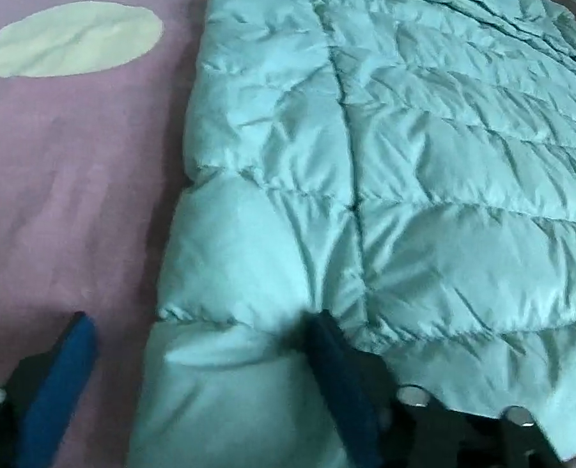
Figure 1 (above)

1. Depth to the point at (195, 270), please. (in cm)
10.8
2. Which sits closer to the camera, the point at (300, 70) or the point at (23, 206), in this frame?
point at (23, 206)
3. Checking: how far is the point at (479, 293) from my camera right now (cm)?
12.0
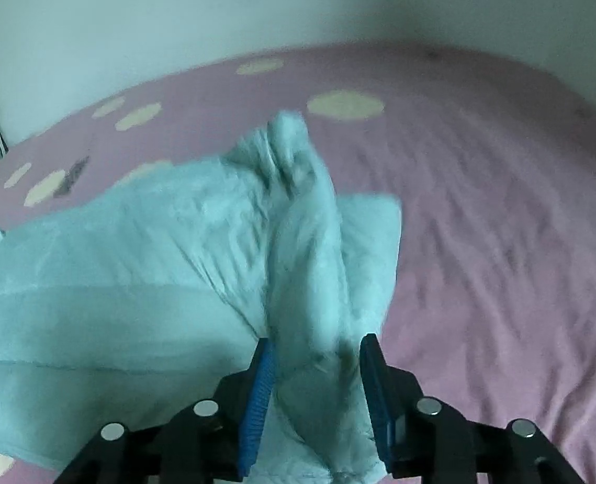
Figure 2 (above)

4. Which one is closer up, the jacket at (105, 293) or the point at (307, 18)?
jacket at (105, 293)
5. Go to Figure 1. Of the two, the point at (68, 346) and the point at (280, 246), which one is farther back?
point at (280, 246)
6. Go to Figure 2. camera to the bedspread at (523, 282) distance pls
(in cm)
17.7
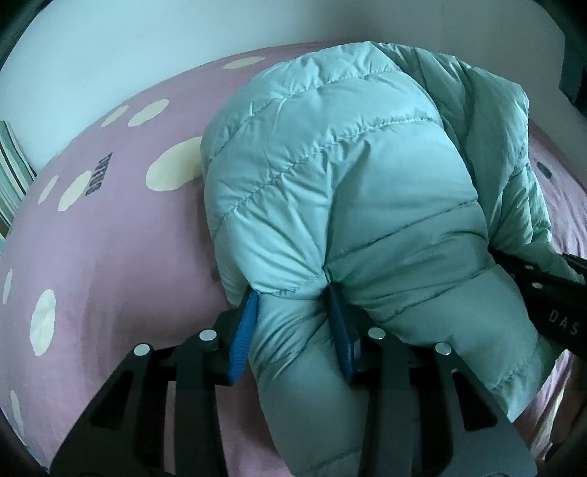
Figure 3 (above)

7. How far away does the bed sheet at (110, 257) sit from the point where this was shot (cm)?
16.1
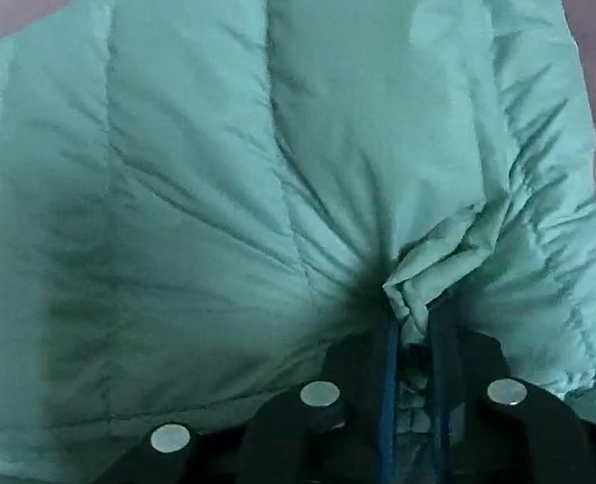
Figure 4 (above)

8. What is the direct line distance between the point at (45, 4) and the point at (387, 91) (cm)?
27.7
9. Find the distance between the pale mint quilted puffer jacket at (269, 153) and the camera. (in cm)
12.7
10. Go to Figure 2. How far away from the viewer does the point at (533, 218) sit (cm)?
21.4
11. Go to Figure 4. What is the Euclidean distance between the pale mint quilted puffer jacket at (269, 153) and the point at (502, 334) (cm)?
7.4
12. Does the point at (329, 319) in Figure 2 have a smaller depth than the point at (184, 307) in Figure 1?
nope
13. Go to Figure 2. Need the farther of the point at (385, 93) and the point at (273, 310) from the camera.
point at (385, 93)
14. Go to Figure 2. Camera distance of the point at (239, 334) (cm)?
16.4
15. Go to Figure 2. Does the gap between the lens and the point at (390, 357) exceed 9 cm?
yep
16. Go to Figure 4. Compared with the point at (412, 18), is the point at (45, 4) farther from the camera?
yep
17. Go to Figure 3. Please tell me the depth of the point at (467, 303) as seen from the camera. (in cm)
6.6
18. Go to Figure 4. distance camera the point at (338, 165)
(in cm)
11.8
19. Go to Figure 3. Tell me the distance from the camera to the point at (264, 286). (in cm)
10.2
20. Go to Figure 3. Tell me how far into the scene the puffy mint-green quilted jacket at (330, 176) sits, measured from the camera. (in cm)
9.2
